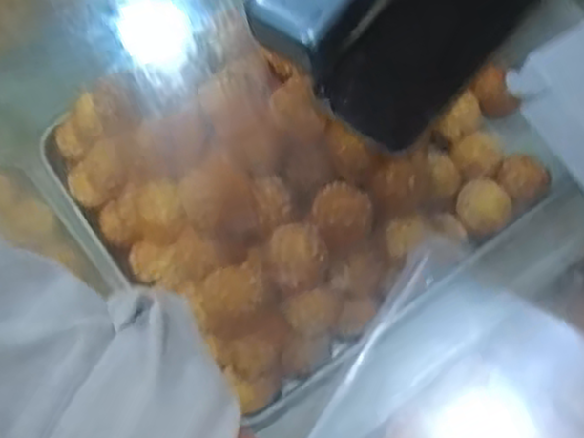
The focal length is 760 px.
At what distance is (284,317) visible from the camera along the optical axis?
690 mm

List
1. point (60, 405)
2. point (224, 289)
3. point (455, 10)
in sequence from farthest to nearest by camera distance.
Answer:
point (224, 289), point (455, 10), point (60, 405)

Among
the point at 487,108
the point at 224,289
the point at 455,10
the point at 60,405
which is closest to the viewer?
the point at 60,405

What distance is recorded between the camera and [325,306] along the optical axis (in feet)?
2.284

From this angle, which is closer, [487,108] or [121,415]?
[121,415]

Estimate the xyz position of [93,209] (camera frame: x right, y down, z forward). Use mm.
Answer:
(-201, -8, 823)

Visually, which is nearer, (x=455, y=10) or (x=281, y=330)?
(x=455, y=10)

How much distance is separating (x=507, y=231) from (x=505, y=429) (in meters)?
0.194

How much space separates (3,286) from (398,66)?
262mm

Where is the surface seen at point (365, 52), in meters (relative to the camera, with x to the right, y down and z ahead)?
(0.046, -0.101, 0.467)

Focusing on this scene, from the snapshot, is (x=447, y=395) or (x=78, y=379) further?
(x=447, y=395)

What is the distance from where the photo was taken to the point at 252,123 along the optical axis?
71.2 cm

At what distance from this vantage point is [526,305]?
69.9 centimetres

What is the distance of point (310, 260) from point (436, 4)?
0.275 m

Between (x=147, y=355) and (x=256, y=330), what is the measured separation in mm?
377

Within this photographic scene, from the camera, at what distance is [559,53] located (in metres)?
0.449

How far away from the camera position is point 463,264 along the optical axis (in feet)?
2.398

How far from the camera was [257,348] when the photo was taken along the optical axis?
69.5cm

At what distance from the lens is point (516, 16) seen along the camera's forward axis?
45.8 cm

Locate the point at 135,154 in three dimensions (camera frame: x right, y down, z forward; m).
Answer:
(-0.144, -0.060, 0.747)

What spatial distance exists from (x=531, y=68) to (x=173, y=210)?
1.190 feet

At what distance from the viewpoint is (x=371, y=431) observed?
69.8 centimetres

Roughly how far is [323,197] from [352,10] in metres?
0.241
